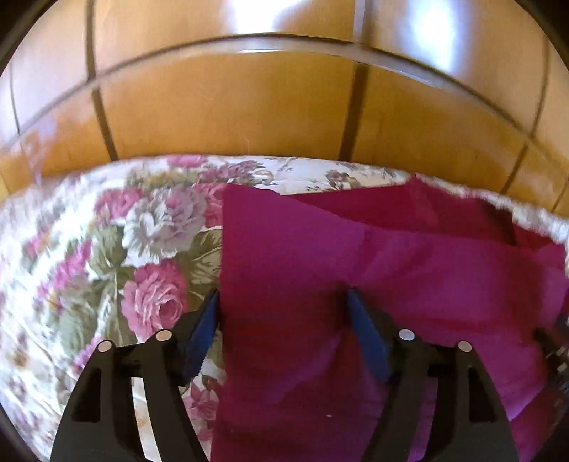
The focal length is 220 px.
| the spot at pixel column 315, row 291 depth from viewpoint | 11.1 cm |
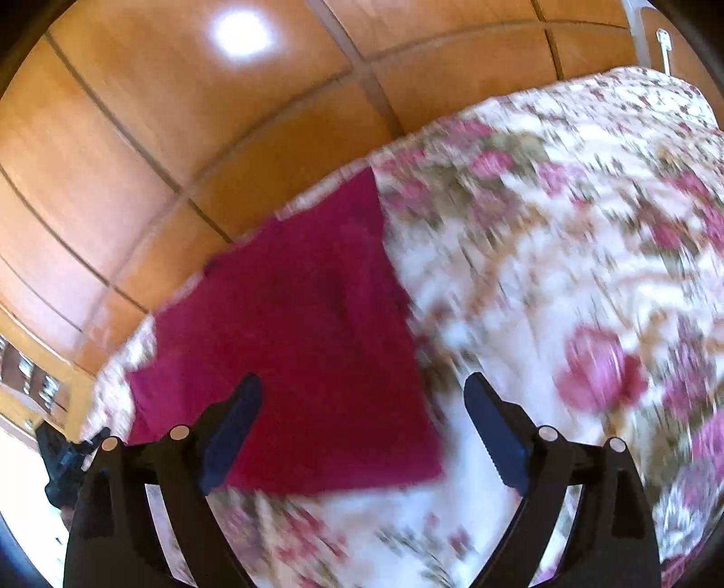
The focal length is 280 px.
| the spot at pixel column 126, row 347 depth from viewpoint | 59.3 cm |
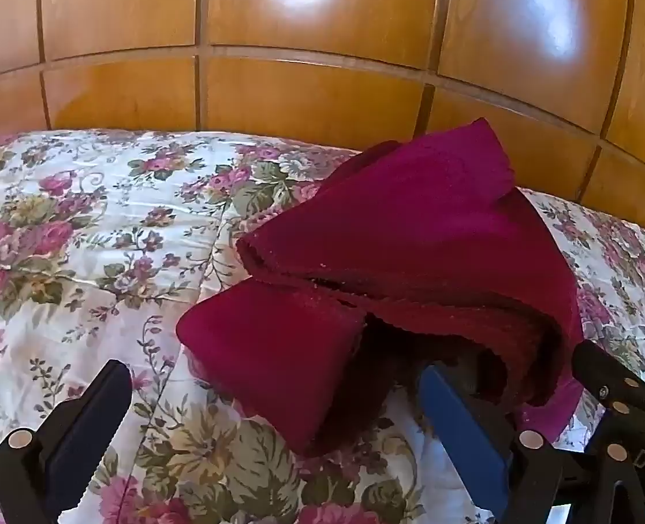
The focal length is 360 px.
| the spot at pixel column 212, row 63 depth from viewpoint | 56.8 cm |
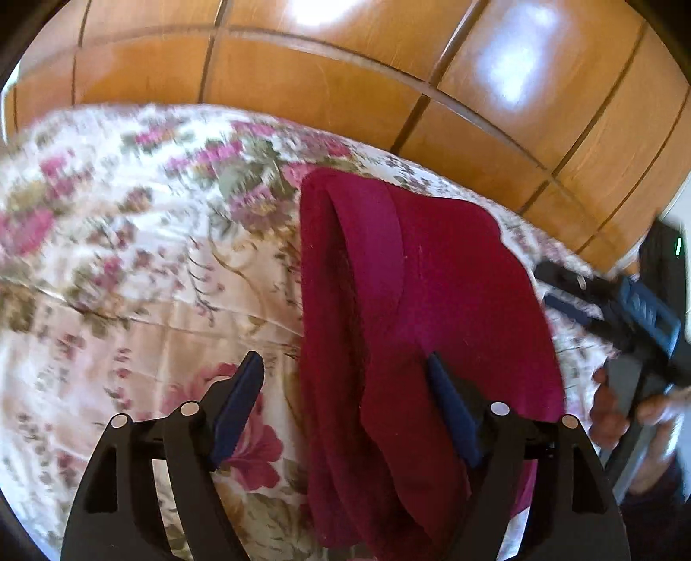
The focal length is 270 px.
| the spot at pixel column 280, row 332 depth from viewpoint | 16.6 cm |
